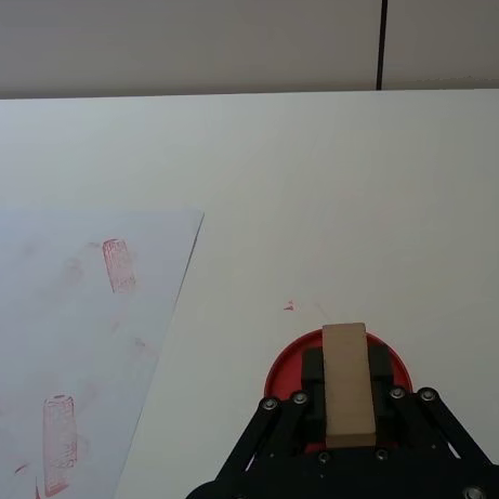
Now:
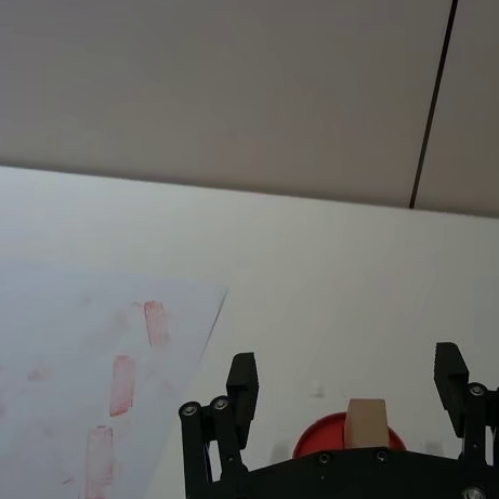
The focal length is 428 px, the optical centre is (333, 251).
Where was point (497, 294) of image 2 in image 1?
[486, 171]
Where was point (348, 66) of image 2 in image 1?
out of view
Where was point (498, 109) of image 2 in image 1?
out of view
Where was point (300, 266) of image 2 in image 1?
[253, 168]
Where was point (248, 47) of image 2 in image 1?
out of view
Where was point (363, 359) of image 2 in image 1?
[335, 261]
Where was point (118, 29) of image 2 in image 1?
out of view
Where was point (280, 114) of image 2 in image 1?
out of view
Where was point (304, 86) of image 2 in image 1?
out of view
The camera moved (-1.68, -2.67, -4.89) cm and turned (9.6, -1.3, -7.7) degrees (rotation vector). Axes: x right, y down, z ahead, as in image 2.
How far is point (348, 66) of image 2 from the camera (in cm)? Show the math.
Same point in image 1: out of view, so can't triangulate
Estimated depth ≈ 35.8 cm
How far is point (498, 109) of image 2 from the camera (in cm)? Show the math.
Same point in image 1: out of view, so can't triangulate
Estimated depth ≈ 36.9 cm
